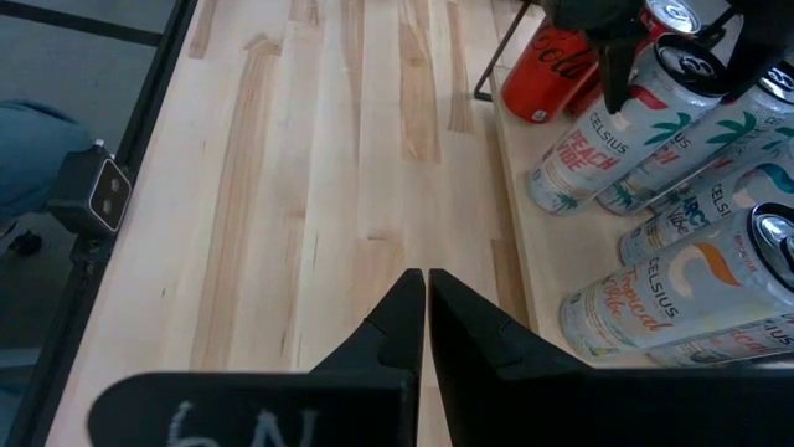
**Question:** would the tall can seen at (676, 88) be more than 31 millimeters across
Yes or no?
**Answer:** Yes.

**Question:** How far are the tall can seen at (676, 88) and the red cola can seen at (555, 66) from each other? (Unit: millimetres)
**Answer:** 126 millimeters.

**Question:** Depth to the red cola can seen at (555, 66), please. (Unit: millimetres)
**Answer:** 353 millimeters.

